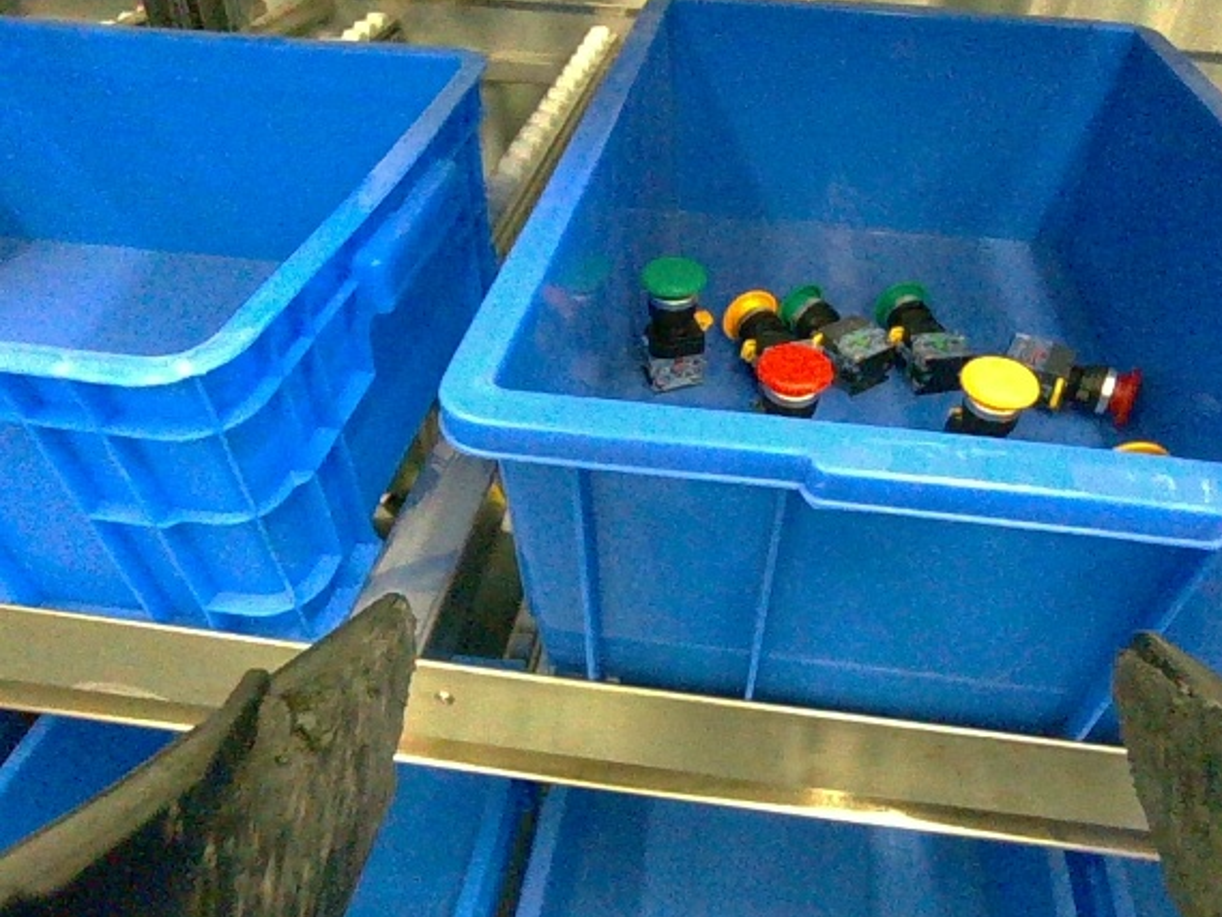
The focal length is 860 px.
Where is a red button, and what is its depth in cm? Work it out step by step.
Position in the image: (795, 370)
Endpoints: (757, 370), (832, 370)
Size in the image = 832 - 757 = 75 px
Actual size ≈ 4.4 cm
Distance from the camera = focal length · actual size / size in the image = 860 · 4.4 / 75 = 50.5 cm
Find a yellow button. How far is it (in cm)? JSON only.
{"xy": [999, 383], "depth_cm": 48.3}
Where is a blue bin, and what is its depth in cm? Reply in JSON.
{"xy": [202, 426], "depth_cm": 29.7}
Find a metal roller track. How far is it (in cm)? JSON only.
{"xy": [684, 726], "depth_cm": 33.4}
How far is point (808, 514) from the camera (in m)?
0.284
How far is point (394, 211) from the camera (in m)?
0.401
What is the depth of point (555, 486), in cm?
29.5
